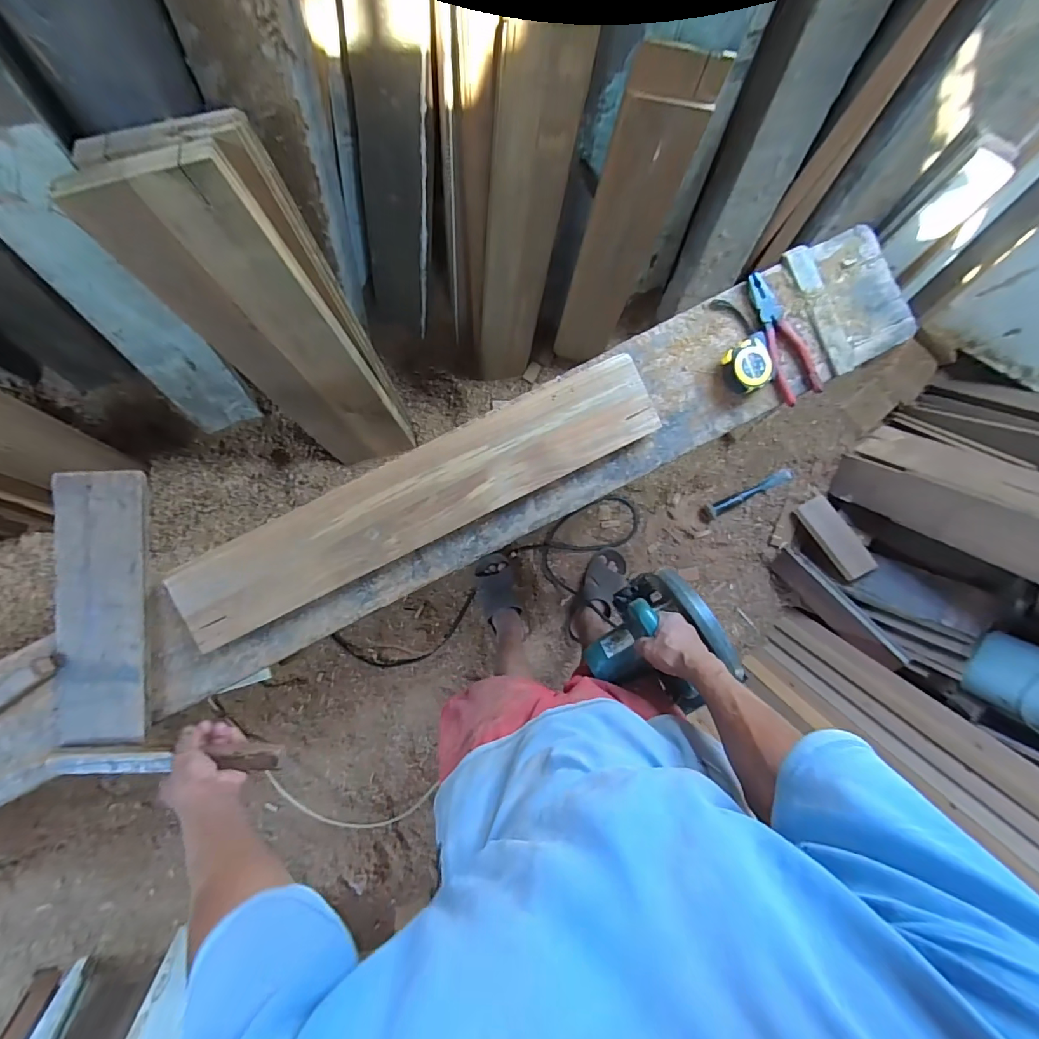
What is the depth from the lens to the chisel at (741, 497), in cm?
129.2
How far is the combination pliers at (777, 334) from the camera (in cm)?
68.0
